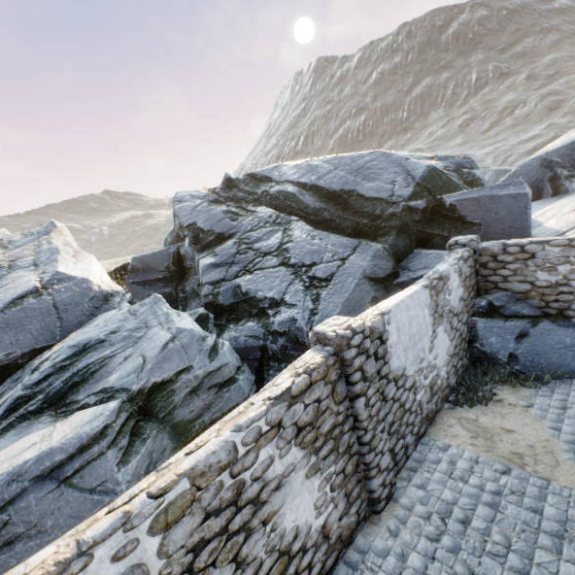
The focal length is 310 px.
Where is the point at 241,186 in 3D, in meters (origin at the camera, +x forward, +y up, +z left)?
(14.93, 4.81, 2.22)

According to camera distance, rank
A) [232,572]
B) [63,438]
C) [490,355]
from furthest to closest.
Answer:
[490,355] > [63,438] > [232,572]

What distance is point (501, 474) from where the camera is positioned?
17.4 ft

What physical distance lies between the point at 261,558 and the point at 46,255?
1333 centimetres

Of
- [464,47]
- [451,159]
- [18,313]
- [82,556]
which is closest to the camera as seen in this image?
[82,556]

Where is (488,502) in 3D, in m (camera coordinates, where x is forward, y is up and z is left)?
(4.90, -3.39, -3.16)

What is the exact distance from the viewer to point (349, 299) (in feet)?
27.6

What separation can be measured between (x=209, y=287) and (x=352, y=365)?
689cm

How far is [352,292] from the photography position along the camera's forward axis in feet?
27.9

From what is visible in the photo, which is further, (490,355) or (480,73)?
(480,73)

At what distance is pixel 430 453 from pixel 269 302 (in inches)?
211

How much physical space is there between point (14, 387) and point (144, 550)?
786cm

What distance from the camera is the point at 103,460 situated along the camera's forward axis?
17.0 ft

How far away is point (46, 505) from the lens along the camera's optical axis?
4.77 metres

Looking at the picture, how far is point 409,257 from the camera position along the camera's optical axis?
10.9 meters

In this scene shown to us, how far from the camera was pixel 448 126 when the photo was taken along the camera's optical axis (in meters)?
55.8

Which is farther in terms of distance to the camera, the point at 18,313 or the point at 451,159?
the point at 451,159

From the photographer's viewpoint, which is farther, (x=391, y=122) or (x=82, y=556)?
(x=391, y=122)

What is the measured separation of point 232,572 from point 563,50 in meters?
86.3

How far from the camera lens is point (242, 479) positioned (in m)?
3.32

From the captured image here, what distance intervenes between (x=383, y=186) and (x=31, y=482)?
493 inches

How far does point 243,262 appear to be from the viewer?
35.2 ft

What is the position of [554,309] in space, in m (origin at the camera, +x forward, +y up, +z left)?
(7.80, -0.54, -6.58)
